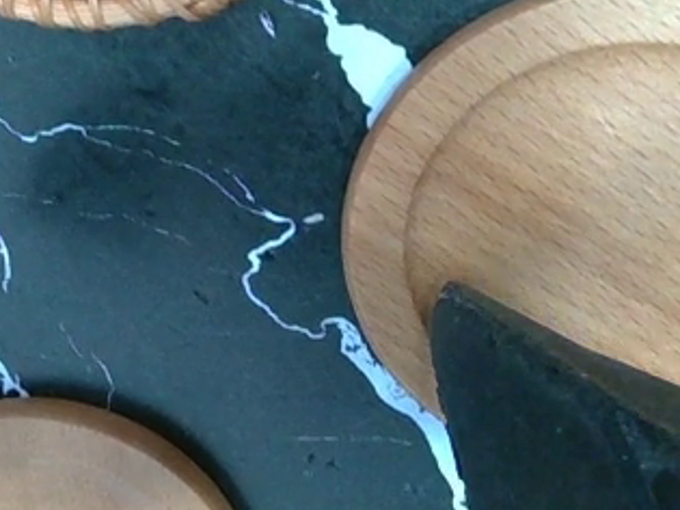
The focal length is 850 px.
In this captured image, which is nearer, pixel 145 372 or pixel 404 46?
pixel 404 46

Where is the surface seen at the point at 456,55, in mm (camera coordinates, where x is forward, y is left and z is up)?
(139, -18, 32)

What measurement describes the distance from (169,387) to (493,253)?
0.071m

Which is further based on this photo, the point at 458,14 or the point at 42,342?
the point at 42,342

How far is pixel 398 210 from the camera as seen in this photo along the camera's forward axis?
0.151m

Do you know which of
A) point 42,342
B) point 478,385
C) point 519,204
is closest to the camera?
point 478,385

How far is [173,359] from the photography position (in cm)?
17.3

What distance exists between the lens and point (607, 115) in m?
0.145

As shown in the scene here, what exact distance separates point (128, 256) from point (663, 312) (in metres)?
0.097

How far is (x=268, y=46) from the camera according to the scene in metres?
0.147

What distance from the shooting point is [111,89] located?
15.1 cm

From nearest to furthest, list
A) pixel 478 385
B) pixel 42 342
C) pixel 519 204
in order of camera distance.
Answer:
pixel 478 385, pixel 519 204, pixel 42 342

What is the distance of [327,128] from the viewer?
0.152m

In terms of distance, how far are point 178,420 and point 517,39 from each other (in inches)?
3.99

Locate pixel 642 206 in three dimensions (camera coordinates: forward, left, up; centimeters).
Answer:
(15.1, -4.9, 0.8)

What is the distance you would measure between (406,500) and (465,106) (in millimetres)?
85

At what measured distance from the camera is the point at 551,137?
5.78 inches

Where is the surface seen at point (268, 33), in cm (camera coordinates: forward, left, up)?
(14.6, 1.2, 3.9)

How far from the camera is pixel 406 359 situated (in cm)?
16.4

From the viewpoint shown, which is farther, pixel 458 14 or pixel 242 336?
pixel 242 336

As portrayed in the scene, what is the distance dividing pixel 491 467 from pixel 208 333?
0.066 meters

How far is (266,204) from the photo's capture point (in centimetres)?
15.9

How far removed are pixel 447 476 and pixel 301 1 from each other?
99mm
